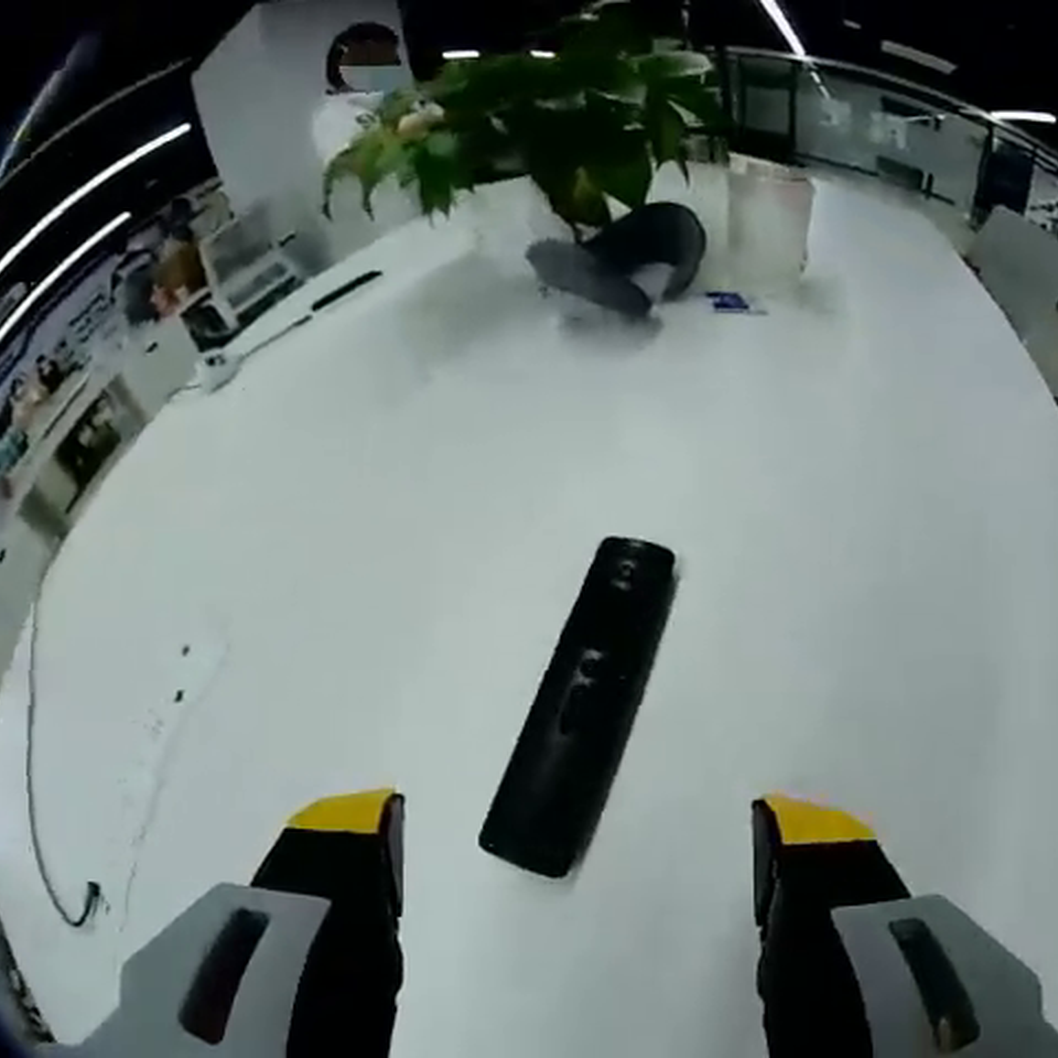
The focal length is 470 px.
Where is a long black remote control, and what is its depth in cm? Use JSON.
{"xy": [585, 704], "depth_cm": 18.3}
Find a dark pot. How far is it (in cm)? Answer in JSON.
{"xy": [627, 258], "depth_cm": 36.0}
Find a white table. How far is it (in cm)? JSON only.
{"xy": [847, 574], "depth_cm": 21.2}
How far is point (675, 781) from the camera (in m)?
0.17
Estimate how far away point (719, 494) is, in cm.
24.8
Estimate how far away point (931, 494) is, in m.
0.23
